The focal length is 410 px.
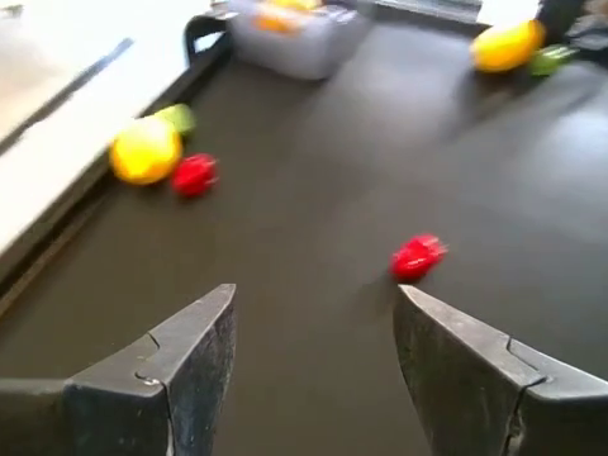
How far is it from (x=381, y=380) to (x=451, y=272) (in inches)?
4.36

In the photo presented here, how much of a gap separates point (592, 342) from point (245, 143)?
0.342m

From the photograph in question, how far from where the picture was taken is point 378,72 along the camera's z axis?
503 mm

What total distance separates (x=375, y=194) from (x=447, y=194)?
6.8 centimetres

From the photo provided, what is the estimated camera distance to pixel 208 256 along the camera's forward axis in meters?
0.342

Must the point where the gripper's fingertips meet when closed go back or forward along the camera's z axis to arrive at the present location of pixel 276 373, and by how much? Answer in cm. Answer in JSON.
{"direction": "forward", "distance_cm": 17.9}

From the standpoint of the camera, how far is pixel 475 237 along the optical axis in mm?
365

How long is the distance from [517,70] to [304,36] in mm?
270

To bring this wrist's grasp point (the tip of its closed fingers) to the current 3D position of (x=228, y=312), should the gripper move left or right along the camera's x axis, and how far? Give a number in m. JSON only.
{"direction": "left", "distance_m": 0.021}

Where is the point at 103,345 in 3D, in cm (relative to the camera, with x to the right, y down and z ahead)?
(-14.9, 8.7, 29.3)

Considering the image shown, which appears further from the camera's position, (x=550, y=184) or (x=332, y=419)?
(x=550, y=184)

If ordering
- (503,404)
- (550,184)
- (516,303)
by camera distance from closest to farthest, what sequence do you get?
(503,404), (516,303), (550,184)

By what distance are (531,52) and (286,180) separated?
1.110ft

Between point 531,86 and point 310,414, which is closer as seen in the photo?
point 310,414

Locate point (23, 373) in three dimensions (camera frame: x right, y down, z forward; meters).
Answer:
(-0.200, 0.104, 0.278)

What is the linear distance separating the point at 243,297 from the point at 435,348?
0.825 feet

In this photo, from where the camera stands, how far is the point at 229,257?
13.46 inches

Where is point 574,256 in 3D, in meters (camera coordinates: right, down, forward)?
(0.228, 0.024, 0.358)

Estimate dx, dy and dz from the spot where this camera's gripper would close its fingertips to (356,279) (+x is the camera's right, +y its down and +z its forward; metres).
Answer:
(0.038, 0.021, 0.225)

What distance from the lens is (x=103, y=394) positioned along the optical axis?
4.2cm

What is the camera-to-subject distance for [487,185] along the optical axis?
0.401m

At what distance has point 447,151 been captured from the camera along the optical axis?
42.8 cm

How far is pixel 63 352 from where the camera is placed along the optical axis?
11.33 inches

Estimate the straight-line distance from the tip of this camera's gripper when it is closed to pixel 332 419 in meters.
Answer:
0.195

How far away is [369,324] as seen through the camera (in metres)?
0.313

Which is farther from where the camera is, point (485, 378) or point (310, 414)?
point (310, 414)

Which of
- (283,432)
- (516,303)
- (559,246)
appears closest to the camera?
(283,432)
